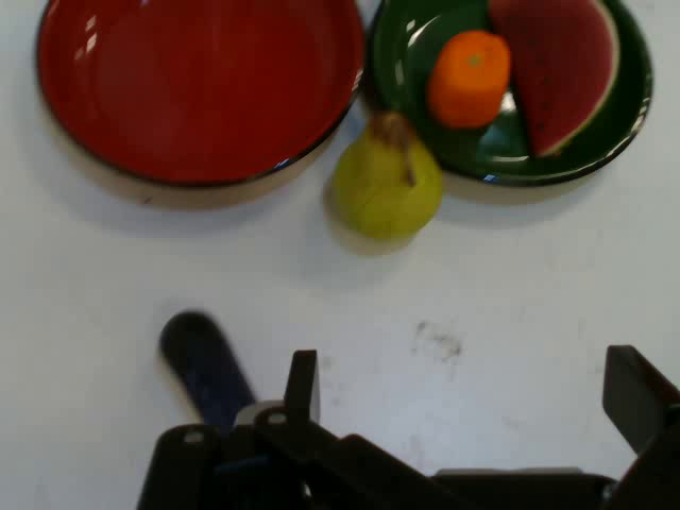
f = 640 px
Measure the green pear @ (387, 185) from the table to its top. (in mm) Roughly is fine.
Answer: 90
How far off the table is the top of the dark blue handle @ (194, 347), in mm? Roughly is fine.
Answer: 31
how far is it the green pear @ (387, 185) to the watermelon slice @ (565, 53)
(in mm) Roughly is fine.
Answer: 198
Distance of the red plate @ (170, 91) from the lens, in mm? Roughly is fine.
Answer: 505
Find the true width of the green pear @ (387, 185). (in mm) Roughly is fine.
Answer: 74
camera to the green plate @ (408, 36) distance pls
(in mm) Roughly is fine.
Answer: 534
